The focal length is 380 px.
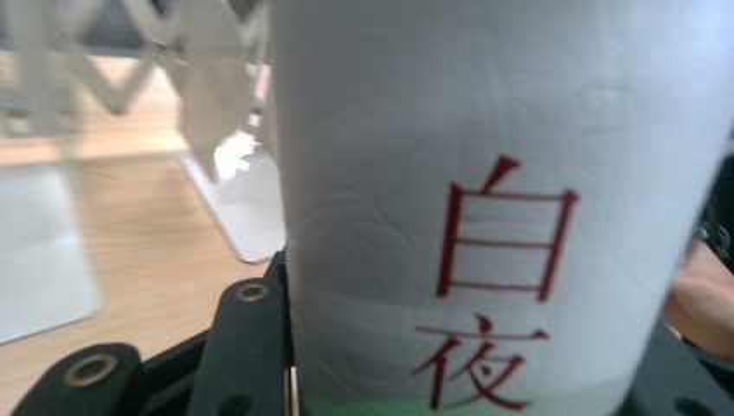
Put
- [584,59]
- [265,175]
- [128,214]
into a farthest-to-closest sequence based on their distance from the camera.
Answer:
[265,175] → [128,214] → [584,59]

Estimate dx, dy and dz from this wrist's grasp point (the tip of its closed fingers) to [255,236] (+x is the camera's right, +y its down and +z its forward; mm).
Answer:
(-101, 16, 193)

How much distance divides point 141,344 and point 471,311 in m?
0.234

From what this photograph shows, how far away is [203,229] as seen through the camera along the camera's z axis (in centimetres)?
29.3

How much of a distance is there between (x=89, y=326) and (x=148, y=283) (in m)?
0.040

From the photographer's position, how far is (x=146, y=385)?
0.065 meters

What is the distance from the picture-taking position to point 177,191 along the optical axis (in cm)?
30.9

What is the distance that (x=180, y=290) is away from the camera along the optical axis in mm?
252

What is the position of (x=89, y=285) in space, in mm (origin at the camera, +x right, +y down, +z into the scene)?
(-171, 47, 230)

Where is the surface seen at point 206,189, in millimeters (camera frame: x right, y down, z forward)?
(-137, -16, 321)

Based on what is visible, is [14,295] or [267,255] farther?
[267,255]

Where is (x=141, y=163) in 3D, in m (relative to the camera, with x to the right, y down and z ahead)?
(-0.190, -0.037, 0.314)

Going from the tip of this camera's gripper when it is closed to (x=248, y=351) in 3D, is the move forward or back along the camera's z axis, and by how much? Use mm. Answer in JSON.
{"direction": "back", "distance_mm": 52}

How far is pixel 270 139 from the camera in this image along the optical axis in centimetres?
37.9

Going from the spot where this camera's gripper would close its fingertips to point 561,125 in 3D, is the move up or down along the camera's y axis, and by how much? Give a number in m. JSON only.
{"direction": "up", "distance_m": 0.016}

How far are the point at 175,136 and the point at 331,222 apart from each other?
35.9 centimetres

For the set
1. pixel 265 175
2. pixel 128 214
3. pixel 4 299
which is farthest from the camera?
pixel 265 175

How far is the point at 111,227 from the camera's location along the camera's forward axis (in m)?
0.263

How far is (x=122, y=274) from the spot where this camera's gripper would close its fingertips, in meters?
0.217

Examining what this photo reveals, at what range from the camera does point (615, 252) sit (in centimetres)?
4.6

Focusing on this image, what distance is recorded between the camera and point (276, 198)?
0.347 m

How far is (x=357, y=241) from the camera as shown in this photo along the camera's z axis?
49 millimetres

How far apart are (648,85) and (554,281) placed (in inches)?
0.95

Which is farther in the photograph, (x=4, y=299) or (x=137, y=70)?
(x=137, y=70)

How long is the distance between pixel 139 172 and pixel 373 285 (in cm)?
32.0

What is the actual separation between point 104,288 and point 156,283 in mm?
29

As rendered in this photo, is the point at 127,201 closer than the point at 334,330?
No
